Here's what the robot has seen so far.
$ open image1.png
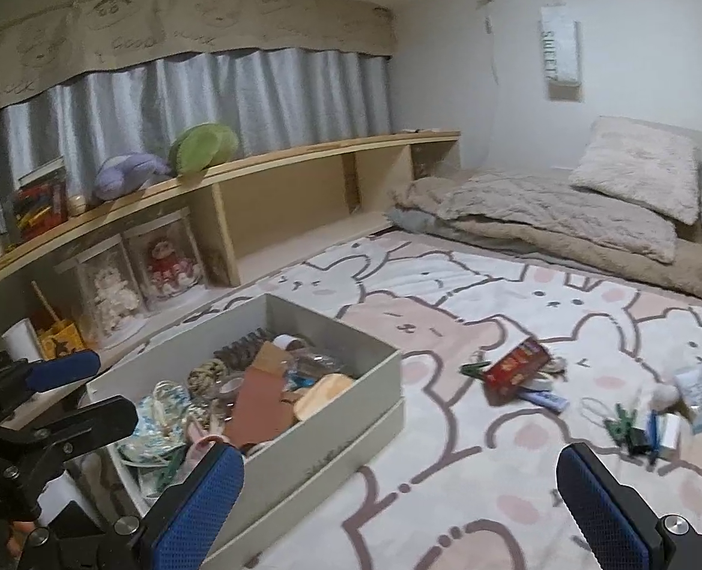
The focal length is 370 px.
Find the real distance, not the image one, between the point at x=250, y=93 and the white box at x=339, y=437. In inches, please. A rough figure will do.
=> 44
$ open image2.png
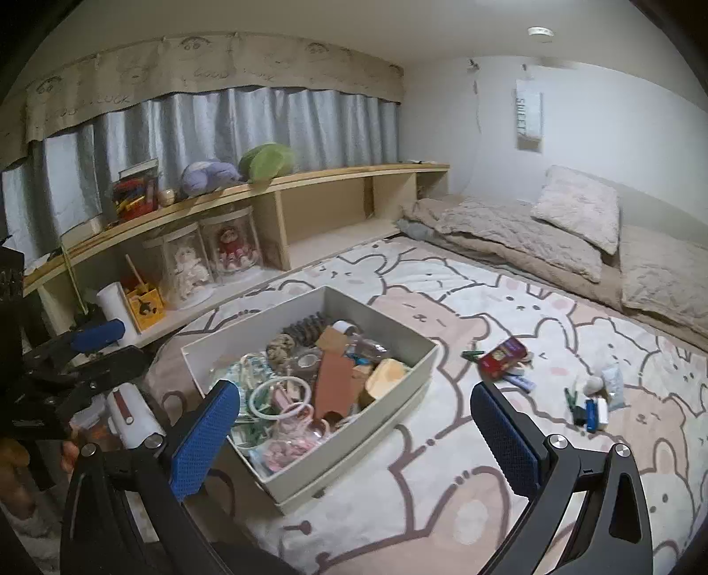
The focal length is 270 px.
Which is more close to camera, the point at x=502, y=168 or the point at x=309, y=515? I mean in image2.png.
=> point at x=309, y=515
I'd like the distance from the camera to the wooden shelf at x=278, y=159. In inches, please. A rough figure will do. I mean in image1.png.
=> 34
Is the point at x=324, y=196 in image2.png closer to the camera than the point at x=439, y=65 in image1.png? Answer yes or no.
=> yes
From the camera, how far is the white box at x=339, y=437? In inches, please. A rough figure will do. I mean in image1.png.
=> 13
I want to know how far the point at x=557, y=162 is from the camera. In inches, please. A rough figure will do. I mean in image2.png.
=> 34
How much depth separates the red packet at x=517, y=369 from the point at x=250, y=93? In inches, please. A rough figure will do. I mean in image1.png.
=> 26
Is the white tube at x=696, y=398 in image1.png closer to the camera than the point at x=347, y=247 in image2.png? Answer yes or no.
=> yes
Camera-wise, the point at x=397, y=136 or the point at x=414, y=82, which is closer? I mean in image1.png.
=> point at x=397, y=136
